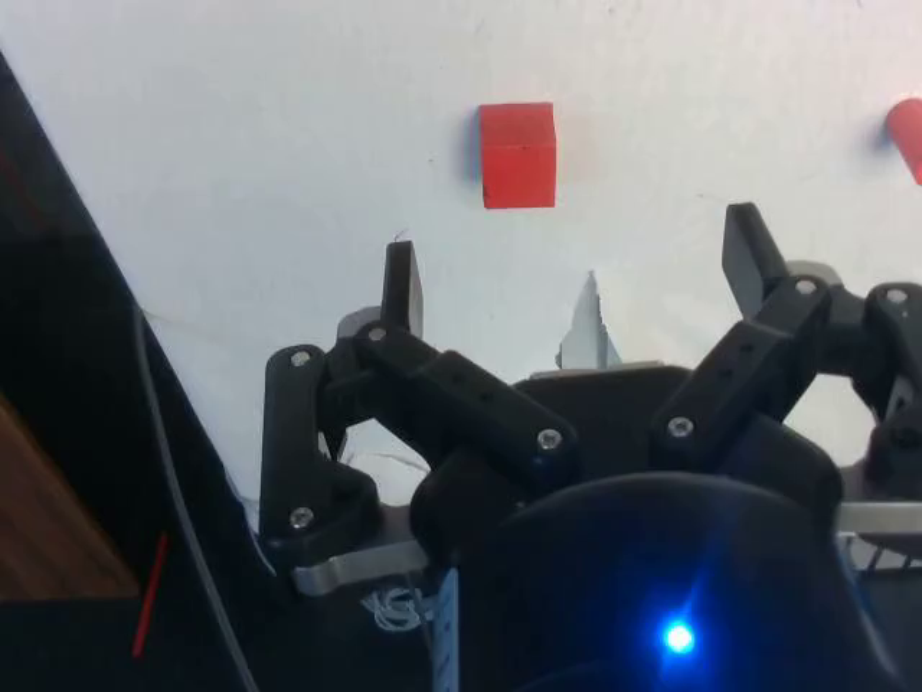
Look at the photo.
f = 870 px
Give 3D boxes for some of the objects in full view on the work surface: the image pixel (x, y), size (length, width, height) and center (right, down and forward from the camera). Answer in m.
- red cube: [517, 143]; [0.050, 0.047, 0.051]; [0.037, -0.129, 0.588] m

